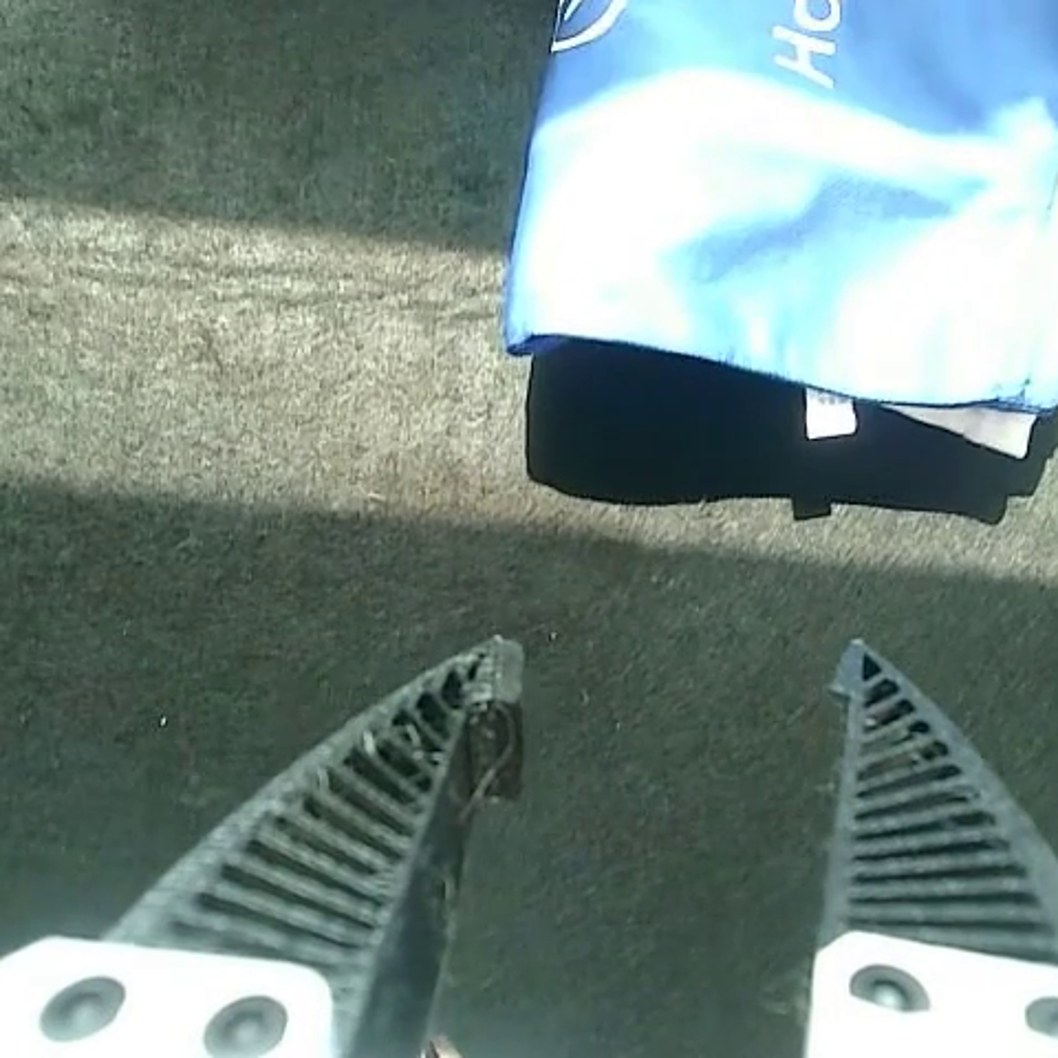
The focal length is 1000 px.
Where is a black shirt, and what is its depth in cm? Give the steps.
Pixel: (737, 430)
Edge pixels: (525, 413), (1040, 476)
Size in pixels = √((1040 - 525)² + (476 - 413)²) = 519 px
True size ≈ 17.3 cm
Depth = focal length · true size / size in pixels = 1000 · 17.3 / 519 = 33.3 cm
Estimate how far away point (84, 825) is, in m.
0.275
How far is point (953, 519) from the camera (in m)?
0.327
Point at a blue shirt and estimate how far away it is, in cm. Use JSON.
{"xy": [821, 199], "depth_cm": 27.0}
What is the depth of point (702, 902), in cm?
29.7
